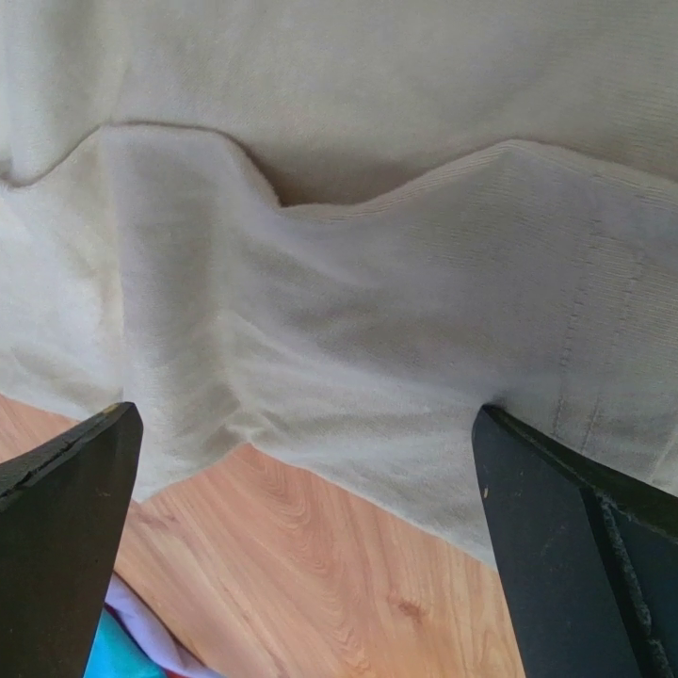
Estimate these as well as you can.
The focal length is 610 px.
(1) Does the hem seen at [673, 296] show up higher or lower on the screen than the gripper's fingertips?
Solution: higher
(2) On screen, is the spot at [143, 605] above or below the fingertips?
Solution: below
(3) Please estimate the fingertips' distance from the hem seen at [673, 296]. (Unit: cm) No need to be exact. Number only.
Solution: 8
